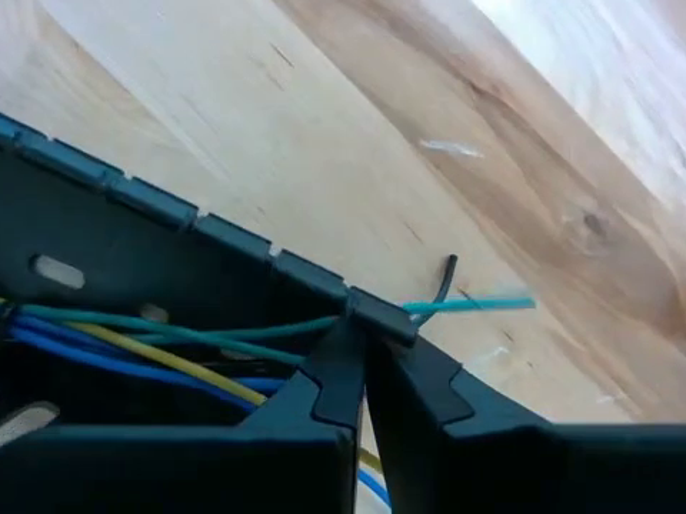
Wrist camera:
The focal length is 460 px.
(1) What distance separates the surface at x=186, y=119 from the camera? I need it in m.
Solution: ~0.122 metres.
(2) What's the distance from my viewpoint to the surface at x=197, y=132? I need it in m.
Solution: ~0.122 metres.
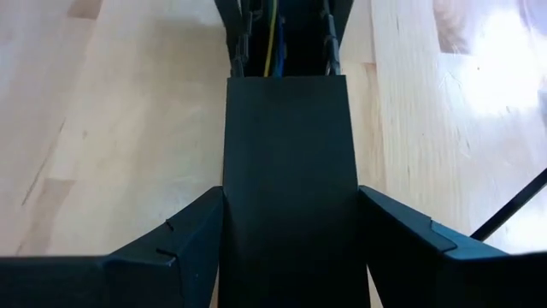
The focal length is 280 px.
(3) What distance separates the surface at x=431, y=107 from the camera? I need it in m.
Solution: ~0.169 metres.
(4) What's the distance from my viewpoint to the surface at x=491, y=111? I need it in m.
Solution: ~0.170 metres.
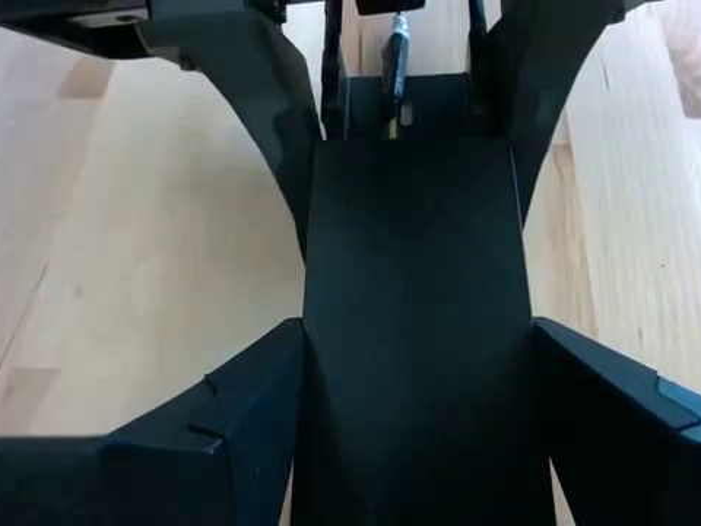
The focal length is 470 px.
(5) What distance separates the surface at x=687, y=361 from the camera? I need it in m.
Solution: ~0.135 metres.
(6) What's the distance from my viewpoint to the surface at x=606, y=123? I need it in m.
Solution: ~0.171 metres.
